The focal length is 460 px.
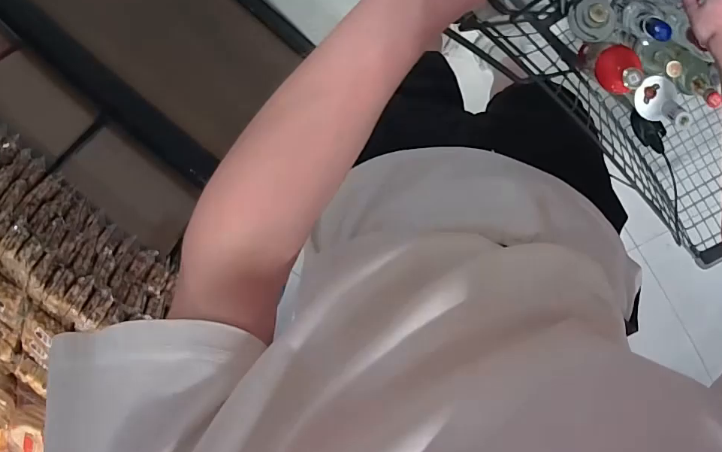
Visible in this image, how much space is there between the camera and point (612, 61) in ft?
2.053

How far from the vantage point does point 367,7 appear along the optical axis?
268 mm

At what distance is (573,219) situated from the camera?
40.2 centimetres

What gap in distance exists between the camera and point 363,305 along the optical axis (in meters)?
0.268

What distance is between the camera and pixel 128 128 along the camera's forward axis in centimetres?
71.4

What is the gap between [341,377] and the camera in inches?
8.65

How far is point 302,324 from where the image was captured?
0.255 meters

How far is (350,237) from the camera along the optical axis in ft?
1.437
